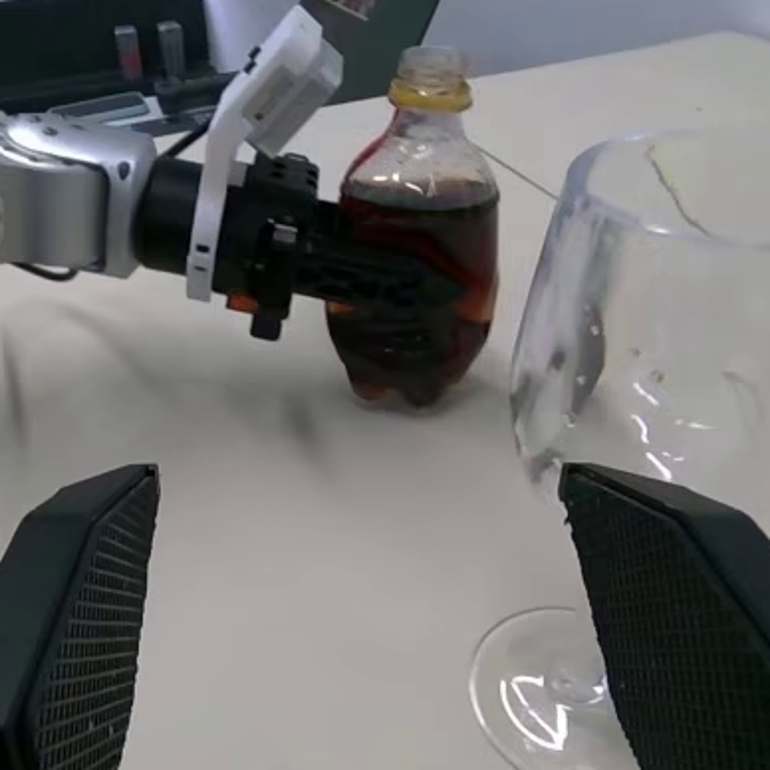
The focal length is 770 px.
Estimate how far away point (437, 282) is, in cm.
31.8
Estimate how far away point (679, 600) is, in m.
0.074
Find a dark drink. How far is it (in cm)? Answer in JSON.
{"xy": [405, 356], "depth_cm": 34.1}
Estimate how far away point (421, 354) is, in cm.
33.9
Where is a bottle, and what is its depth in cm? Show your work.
Location: (419, 191)
Opposite edges: (402, 397), (438, 48)
Apparent size = √((438 − 402)² + (397 − 48)²) = 351 px
True size ≈ 14.7 cm
Distance from the camera = focal length × true size ÷ apparent size = 770 × 14.7 ÷ 351 = 32.2 cm
